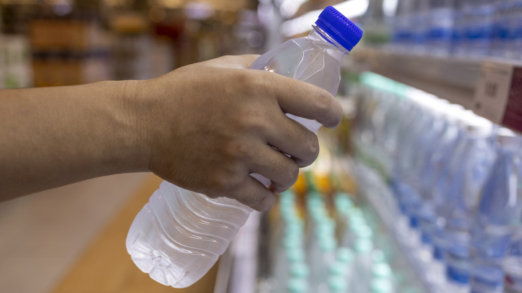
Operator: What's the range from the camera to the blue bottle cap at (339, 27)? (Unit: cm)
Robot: Depth: 42.5 cm.
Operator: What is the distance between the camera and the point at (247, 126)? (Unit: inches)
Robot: 15.5 in, roughly.
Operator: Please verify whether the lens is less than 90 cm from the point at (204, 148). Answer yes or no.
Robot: Yes
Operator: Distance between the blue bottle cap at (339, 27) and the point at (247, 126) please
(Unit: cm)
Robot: Roughly 8.9 cm.
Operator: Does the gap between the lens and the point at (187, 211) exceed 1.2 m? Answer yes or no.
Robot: No
